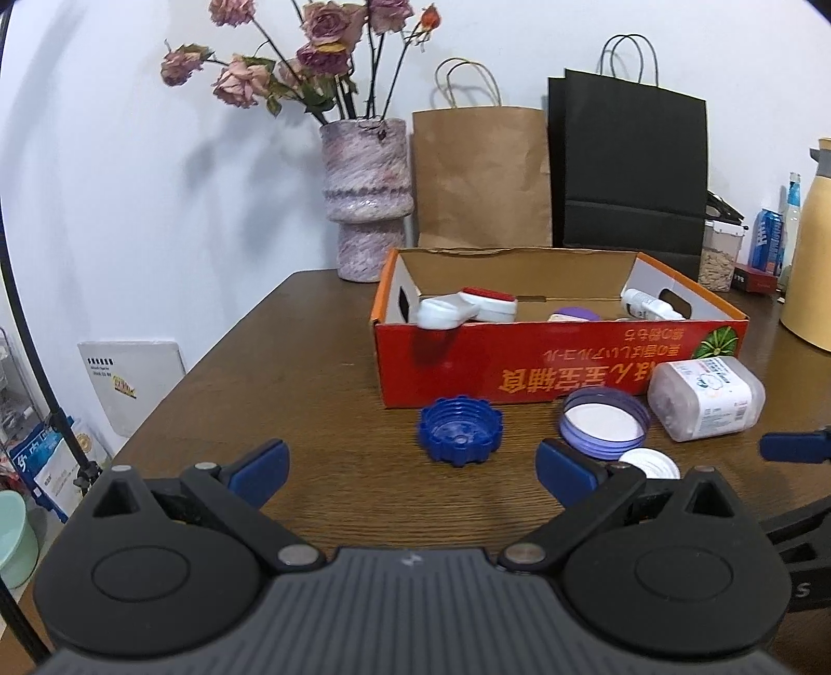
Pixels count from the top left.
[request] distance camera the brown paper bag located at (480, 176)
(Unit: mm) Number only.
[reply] 526
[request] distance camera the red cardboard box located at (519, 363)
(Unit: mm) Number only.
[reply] 265
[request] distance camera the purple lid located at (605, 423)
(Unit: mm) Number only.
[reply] 250
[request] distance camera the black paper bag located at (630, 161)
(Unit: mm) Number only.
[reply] 449
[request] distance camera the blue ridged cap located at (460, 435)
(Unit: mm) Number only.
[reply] 240
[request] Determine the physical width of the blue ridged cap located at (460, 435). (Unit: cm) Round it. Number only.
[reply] 5
